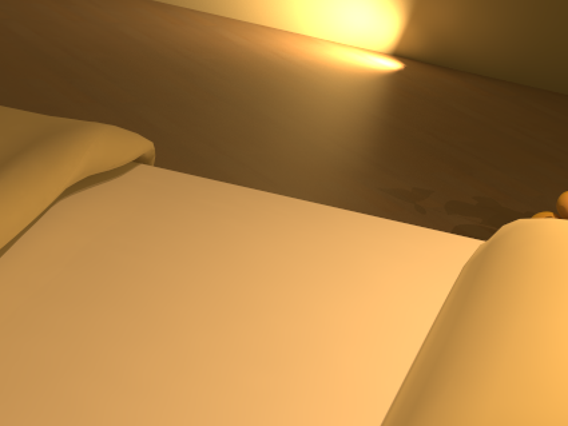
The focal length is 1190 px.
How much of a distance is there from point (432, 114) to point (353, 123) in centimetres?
38

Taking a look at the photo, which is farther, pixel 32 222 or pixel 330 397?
pixel 32 222

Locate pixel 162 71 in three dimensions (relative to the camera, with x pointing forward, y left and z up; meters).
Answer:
(3.57, 0.36, 0.42)

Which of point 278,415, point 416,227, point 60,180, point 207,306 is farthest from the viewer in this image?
point 416,227

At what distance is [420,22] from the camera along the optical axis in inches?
171

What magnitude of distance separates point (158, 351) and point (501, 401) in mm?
387

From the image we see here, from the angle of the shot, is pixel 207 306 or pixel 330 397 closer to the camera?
pixel 330 397

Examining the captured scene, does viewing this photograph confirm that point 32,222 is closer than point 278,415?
No

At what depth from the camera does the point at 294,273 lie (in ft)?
4.62

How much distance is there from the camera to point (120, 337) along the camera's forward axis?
3.91 feet

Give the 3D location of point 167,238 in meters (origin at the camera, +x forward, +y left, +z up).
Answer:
(1.44, 0.14, -0.03)

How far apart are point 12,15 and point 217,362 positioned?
289 cm

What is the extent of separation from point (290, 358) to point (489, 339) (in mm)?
240

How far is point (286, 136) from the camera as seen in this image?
10.5ft

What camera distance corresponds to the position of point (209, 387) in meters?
1.13

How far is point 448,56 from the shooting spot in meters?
4.37

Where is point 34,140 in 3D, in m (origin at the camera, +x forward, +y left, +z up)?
(1.51, 0.31, 0.09)

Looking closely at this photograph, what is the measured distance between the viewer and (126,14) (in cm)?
417

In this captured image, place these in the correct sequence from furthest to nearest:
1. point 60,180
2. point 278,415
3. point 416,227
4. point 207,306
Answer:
point 416,227 > point 60,180 > point 207,306 > point 278,415

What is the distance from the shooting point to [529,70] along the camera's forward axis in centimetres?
435

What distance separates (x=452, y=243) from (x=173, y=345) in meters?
0.52

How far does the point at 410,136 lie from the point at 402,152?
18 cm
